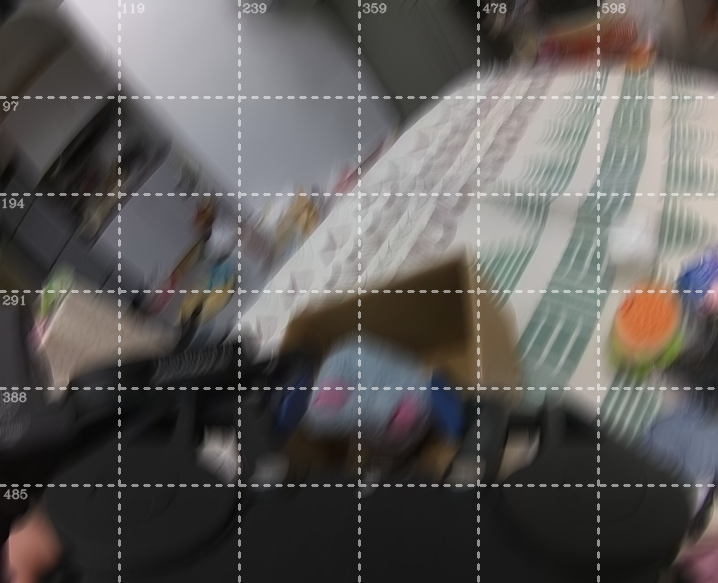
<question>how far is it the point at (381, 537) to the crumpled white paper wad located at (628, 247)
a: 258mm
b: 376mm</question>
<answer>a</answer>
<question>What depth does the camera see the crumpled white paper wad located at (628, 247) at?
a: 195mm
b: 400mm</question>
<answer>a</answer>
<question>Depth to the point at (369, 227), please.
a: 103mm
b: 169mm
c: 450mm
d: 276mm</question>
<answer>c</answer>
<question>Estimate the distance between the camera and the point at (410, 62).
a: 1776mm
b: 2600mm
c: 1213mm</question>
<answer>c</answer>
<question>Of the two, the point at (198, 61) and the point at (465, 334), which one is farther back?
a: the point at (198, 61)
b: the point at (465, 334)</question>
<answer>a</answer>
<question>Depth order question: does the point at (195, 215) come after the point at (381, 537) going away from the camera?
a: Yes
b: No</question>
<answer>a</answer>
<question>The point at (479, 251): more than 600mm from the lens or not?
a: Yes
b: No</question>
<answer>b</answer>
